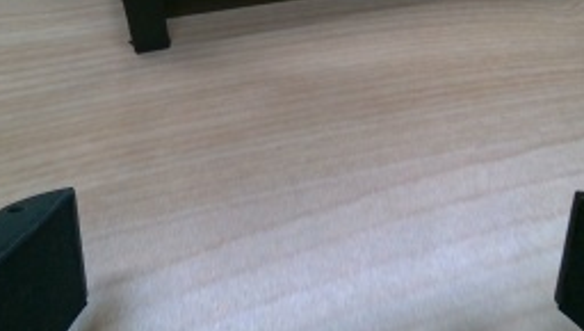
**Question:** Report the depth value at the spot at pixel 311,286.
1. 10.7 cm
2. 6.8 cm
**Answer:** 1. 10.7 cm

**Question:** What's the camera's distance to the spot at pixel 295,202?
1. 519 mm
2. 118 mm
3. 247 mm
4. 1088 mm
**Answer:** 2. 118 mm

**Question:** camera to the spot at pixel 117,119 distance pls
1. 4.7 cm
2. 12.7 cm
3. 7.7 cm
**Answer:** 2. 12.7 cm

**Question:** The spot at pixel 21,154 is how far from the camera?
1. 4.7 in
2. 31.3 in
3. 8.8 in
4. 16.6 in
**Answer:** 1. 4.7 in

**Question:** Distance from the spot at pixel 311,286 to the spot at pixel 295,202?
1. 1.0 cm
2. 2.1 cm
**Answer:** 2. 2.1 cm

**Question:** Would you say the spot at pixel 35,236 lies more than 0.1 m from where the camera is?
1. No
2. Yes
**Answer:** 1. No

